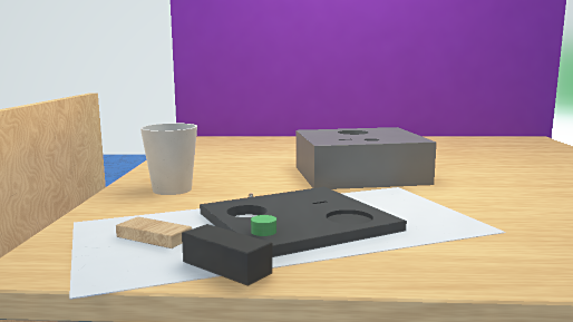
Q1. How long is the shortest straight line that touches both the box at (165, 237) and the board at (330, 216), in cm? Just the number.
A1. 3.7

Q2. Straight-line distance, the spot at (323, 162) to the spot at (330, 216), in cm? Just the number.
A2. 16.1

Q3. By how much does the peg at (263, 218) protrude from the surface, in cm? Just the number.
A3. 1.4

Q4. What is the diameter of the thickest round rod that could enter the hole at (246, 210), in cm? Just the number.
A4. 5.0

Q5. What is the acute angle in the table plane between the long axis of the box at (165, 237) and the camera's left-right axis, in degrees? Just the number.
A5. 27

